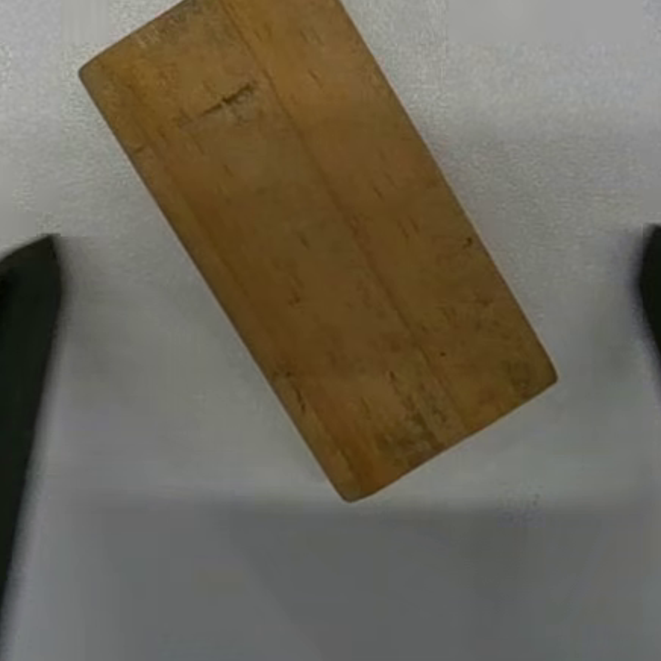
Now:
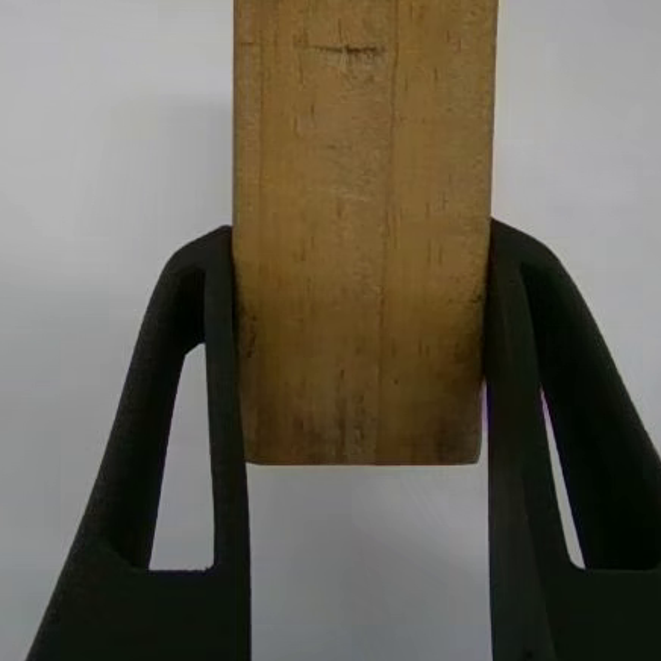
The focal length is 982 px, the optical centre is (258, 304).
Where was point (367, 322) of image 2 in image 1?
moved
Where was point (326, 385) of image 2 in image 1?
moved
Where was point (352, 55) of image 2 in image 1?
moved
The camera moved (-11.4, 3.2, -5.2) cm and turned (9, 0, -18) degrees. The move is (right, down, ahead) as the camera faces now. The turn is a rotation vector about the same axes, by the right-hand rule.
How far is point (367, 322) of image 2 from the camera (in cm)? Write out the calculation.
In image 1: it moved, so can't triangulate
Depth ≈ 12.4 cm
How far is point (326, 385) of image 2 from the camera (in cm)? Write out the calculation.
In image 1: it moved, so can't triangulate
Depth ≈ 12.6 cm
